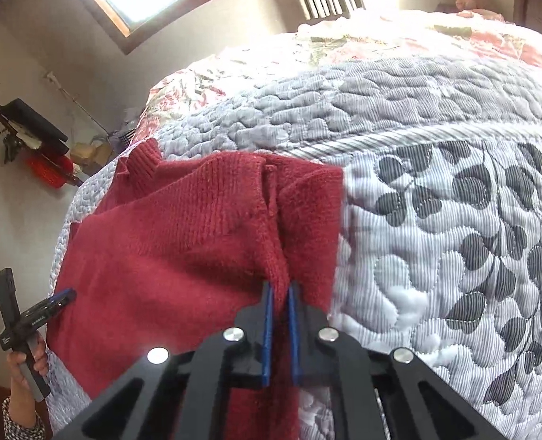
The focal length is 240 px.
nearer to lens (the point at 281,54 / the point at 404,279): The point at 404,279.
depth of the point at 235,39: 52.4 inches.
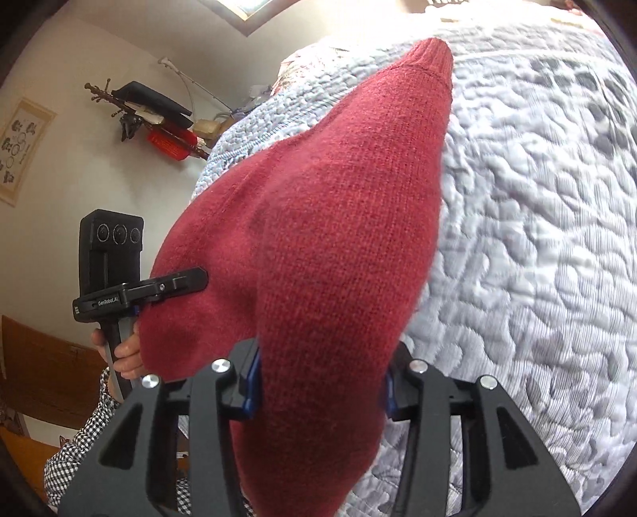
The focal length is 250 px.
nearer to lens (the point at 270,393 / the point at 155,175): The point at 270,393.
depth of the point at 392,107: 4.0 inches.
